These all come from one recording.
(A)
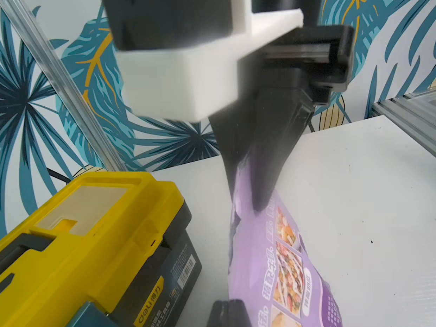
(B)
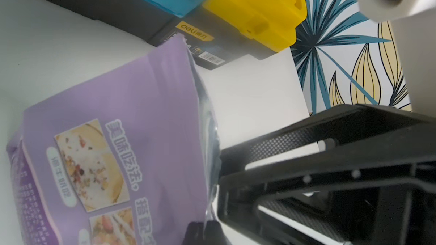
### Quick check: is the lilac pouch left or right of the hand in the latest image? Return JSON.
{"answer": "left"}

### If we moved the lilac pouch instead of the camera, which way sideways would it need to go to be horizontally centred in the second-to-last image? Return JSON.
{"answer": "left"}

